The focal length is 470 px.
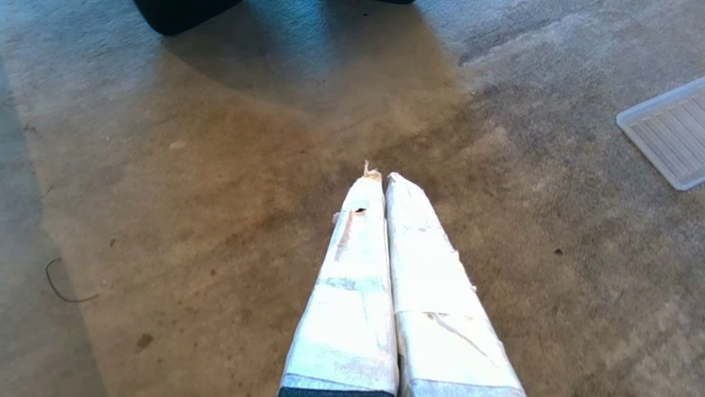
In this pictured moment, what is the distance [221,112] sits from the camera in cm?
87.9

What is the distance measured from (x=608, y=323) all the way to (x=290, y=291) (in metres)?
0.501

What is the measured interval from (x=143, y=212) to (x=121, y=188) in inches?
2.52

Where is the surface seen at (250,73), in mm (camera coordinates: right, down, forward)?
(-202, -244, 927)

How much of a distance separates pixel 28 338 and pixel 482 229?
2.376ft

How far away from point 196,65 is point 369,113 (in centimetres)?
35.7

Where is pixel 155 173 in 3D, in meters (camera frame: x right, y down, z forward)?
(-0.344, -0.042, 0.808)

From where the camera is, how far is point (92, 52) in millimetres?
925

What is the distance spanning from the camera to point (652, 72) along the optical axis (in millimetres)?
1001

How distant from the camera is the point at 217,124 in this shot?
0.864 metres

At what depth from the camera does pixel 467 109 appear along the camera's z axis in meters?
0.920

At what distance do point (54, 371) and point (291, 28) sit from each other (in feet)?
2.478

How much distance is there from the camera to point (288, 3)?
102.4 cm

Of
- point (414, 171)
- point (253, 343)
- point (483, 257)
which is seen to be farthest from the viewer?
point (414, 171)

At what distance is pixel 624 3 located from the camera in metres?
1.100

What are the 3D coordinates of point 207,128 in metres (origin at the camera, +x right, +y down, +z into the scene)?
(-0.268, -0.127, 0.859)

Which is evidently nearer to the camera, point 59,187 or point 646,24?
point 59,187

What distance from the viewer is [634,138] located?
2.998 ft

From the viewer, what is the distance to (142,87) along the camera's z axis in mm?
893

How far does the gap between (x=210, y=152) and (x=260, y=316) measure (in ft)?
1.027

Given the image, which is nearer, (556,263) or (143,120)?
(556,263)

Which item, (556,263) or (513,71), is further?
(513,71)

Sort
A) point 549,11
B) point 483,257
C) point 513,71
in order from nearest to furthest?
point 483,257, point 513,71, point 549,11
